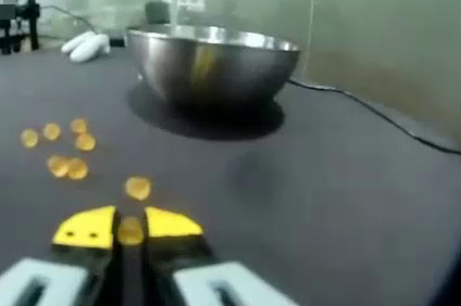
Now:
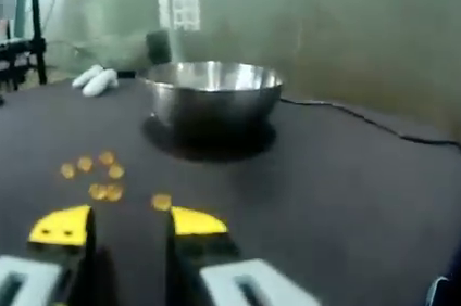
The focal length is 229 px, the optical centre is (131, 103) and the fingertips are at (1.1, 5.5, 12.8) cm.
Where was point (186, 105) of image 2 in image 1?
[181, 64]
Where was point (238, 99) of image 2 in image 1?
[245, 60]
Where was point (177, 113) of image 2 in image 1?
[170, 74]
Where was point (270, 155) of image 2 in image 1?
[272, 139]
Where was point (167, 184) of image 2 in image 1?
[148, 162]
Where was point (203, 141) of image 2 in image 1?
[198, 115]
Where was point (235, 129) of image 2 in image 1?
[238, 101]
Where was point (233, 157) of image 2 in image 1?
[230, 138]
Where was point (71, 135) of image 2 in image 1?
[46, 100]
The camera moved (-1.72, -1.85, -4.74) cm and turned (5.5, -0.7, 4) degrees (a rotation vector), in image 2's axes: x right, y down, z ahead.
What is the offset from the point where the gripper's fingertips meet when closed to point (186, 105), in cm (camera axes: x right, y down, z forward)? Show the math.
In image 1: (181, 64)
Lens distortion: too large to triangulate
Depth by eye: about 23.5 cm
Right of the camera: about 5.8 cm
Down from the camera: about 0.2 cm
From the fingertips = (right, down, depth) - fingertips = (5.8, 0.2, 23.5) - (1.1, 5.5, 12.8) = (4.7, -5.3, 10.7) cm
Between the fingers? no
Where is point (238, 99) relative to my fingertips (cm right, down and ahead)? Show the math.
In image 1: (245, 60)
Lens distortion: too large to triangulate
Depth by eye: about 20.7 cm
Right of the camera: about 10.5 cm
Down from the camera: about -0.4 cm
From the fingertips = (right, down, depth) - fingertips = (10.5, -0.4, 20.7) - (1.1, 5.5, 12.8) = (9.4, -5.9, 7.9) cm
Between the fingers? no
